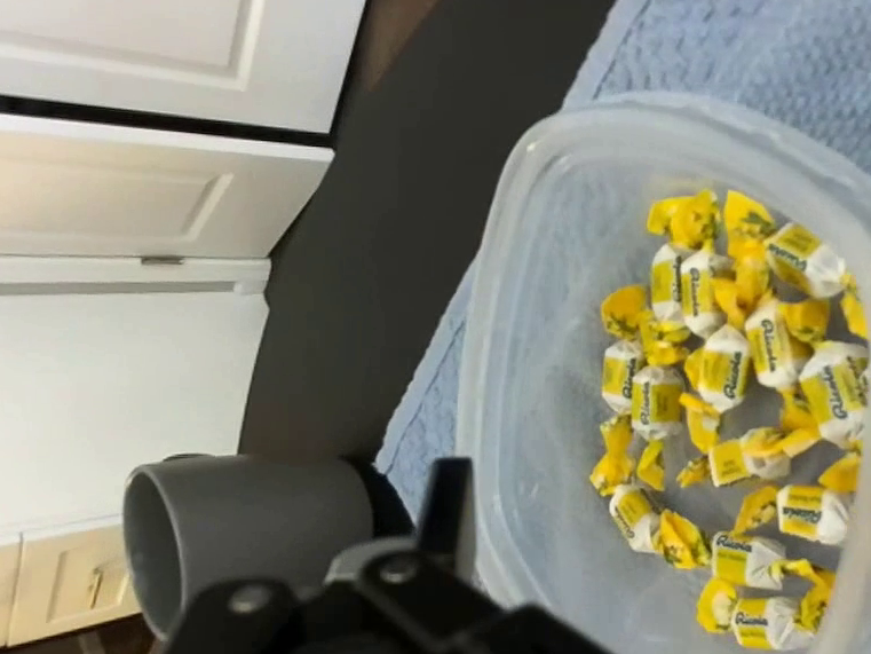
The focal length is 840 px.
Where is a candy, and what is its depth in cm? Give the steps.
Pixel: (832, 381)
Opposite edges: (831, 441), (833, 342)
Span in pixels = √((833 - 831)² + (441 - 342)²) = 99 px
True span ≈ 2.4 cm
Depth = focal length × true span / span in pixels = 840 × 2.4 / 99 = 20.4 cm
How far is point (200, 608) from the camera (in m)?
0.11
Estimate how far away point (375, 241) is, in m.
0.44
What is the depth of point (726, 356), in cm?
23.4
